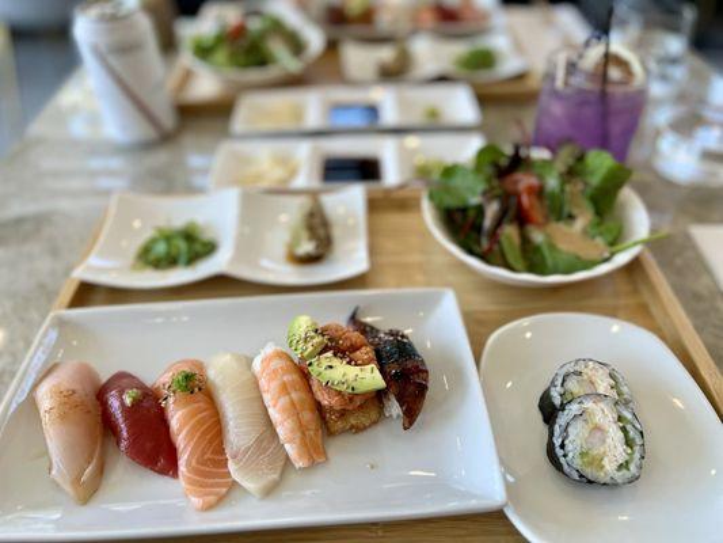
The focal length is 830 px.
Input: Let's figure out how wide the nigiri sushi piece located at <194, 432> is. Reply in plain English.
Output: Width-wise, the nigiri sushi piece located at <194, 432> comes in at 2.6 centimetres.
Input: The length of the white salad bowl located at <509, 277> is what? Reply in plain English.
Output: The estimated length of the white salad bowl located at <509, 277> is 13.0 centimetres.
